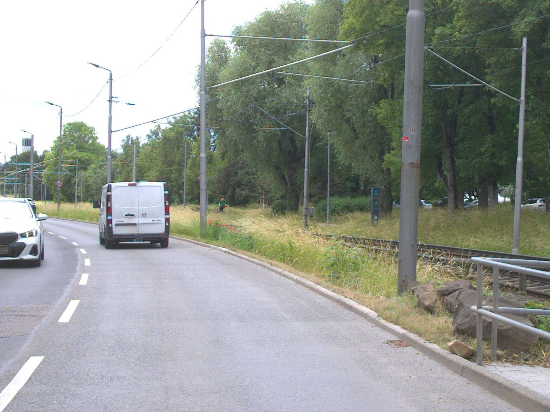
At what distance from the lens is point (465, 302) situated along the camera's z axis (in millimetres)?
11609

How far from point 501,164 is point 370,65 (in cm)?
1825

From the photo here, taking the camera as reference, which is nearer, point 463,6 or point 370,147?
point 463,6

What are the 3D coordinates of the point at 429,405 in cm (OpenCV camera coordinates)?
(112, 144, 857)

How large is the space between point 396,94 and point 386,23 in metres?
15.6

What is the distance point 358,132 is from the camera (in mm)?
75330

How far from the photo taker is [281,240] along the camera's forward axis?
87.4 feet

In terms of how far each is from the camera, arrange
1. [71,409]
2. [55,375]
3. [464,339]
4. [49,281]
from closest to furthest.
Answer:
[71,409] < [55,375] < [464,339] < [49,281]

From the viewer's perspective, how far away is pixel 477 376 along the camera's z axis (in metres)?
9.48

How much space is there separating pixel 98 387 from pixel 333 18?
68343 millimetres

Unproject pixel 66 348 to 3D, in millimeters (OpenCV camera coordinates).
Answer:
(-2051, 1397, 11593)

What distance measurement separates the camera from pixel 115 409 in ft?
27.4

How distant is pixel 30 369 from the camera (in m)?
10.0

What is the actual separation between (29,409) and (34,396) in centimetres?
38

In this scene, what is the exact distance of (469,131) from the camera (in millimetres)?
60693

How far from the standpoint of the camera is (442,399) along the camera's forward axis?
8871 millimetres

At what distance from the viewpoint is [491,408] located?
8.43 metres

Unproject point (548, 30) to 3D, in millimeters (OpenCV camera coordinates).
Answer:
(11996, -7665, 51749)

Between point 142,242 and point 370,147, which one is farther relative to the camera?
point 370,147

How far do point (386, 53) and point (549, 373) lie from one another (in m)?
53.5

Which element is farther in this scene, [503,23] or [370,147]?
[370,147]

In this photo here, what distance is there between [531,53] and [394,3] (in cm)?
1126

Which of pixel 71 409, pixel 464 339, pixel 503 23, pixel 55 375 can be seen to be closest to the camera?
pixel 71 409
